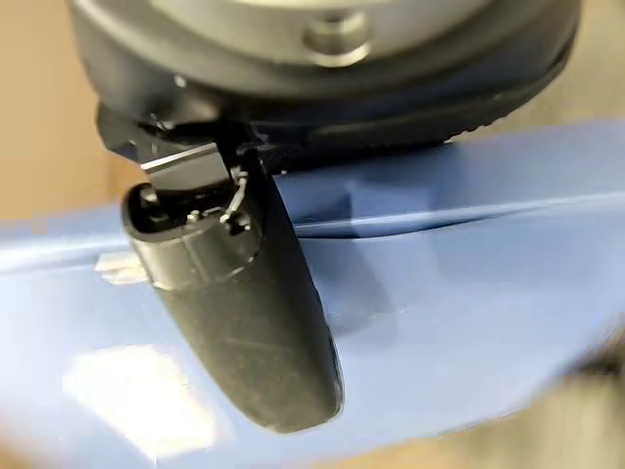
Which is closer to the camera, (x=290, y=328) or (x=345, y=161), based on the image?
(x=290, y=328)

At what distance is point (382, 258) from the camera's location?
0.088m

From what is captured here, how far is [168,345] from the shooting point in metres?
0.115

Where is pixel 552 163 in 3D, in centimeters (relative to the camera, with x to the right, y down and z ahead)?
(6.6, -2.2, 8.1)

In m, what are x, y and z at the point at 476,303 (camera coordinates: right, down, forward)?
(0.060, 0.021, 0.107)

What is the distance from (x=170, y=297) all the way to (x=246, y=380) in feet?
0.089

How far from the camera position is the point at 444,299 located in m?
0.105

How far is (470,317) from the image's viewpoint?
113 mm

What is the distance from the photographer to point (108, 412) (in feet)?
0.460

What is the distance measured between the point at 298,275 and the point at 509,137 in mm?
79

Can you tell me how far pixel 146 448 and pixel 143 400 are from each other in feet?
0.200

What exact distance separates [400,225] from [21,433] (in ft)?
0.652

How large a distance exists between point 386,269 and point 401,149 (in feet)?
0.124

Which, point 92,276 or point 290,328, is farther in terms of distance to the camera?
point 92,276

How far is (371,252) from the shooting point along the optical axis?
3.39 inches

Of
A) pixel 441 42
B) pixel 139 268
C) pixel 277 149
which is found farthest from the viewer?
pixel 139 268

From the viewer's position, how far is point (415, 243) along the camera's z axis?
0.086 metres

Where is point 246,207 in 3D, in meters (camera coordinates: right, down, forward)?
(-0.011, -0.006, 0.050)

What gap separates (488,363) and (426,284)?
2.87 inches

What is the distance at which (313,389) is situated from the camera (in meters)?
0.074

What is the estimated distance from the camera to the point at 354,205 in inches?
3.15

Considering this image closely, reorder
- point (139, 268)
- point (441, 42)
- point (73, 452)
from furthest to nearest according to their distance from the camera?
point (73, 452)
point (139, 268)
point (441, 42)

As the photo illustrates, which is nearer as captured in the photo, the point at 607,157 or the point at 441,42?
the point at 441,42
